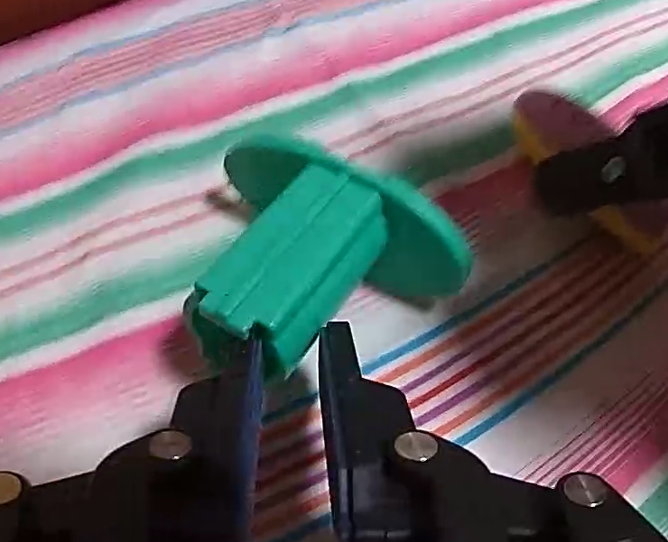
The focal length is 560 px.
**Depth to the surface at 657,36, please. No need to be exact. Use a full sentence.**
The surface at 657,36 has a depth from the camera of 24 cm.

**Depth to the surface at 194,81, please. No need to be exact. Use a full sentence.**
The surface at 194,81 has a depth from the camera of 21 cm.

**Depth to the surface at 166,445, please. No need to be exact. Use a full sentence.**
The surface at 166,445 has a depth from the camera of 8 cm.

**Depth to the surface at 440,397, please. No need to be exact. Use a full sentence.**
The surface at 440,397 has a depth from the camera of 14 cm.

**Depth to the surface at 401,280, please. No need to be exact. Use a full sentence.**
The surface at 401,280 has a depth from the camera of 16 cm.

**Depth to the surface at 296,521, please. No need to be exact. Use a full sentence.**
The surface at 296,521 has a depth from the camera of 12 cm.

